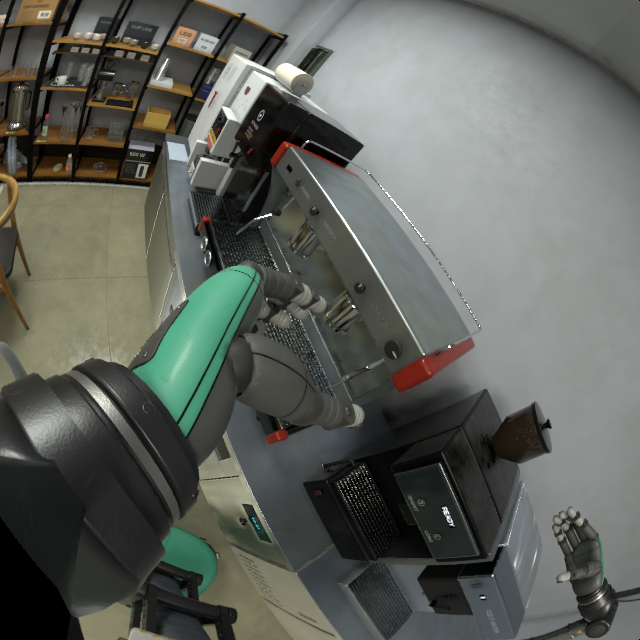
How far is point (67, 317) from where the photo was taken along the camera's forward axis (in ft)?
3.813

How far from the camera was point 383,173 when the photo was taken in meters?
1.196

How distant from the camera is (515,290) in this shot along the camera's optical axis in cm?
83.6

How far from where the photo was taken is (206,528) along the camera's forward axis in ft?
3.542

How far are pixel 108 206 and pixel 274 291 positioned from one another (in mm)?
2570

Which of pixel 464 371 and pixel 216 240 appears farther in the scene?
pixel 464 371

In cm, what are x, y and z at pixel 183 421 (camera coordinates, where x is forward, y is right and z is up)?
(6.6, -3.9, -2.9)

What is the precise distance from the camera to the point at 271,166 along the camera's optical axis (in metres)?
0.966

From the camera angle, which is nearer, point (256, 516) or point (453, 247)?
point (256, 516)

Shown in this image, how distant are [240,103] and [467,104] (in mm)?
1081

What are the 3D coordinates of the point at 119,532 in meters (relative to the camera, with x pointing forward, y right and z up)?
(0.032, -0.040, -0.043)

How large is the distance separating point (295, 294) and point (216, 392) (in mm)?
110

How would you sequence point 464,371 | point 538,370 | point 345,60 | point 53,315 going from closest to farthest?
point 538,370 < point 464,371 < point 53,315 < point 345,60

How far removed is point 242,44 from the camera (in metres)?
1.494

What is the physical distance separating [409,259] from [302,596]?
4.009ft

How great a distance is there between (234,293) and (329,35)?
253.6 cm

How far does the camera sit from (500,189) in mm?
823

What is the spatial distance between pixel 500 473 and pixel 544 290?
65.1 centimetres

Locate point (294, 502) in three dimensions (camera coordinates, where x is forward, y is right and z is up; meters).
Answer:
(0.740, -0.082, -0.589)

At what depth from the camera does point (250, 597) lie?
92.3cm

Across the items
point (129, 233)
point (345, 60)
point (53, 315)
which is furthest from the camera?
point (129, 233)

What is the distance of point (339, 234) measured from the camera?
686 millimetres

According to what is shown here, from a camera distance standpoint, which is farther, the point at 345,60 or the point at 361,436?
the point at 345,60
